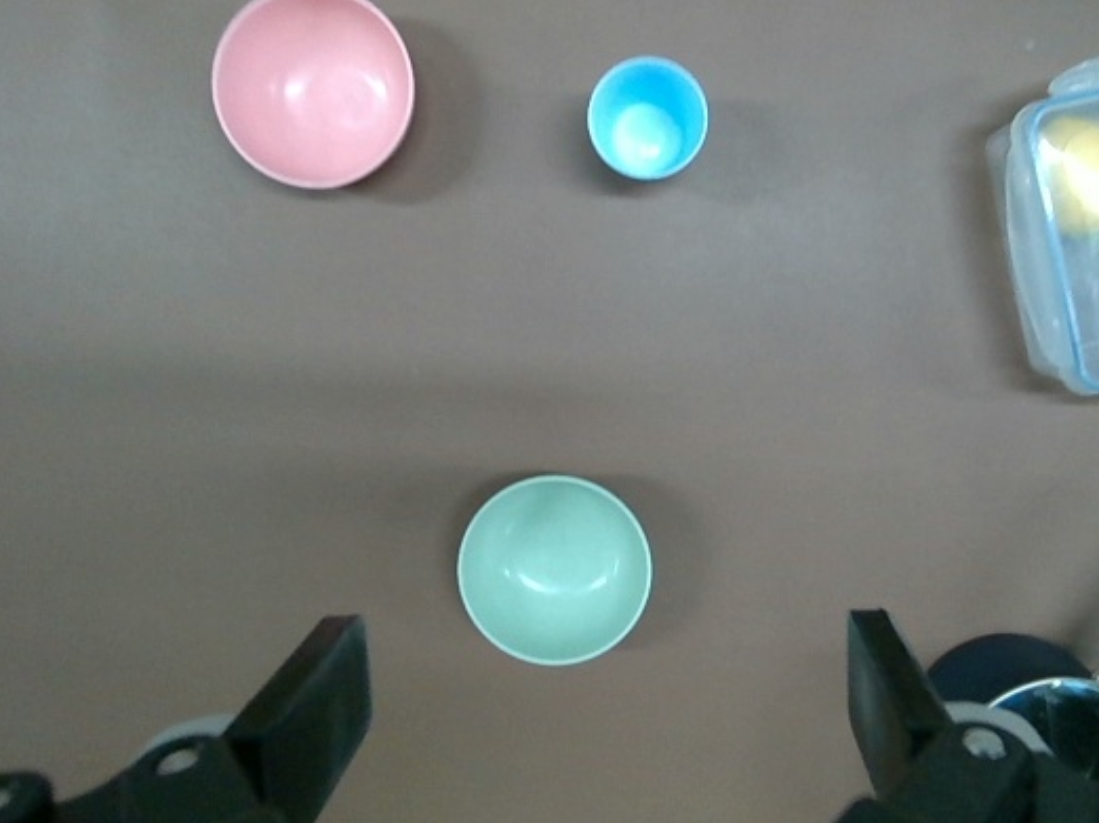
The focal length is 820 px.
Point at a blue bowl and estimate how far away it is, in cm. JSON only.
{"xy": [647, 106], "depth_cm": 59.5}
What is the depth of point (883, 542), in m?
0.619
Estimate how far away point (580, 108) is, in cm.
59.8
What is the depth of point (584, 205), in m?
0.602
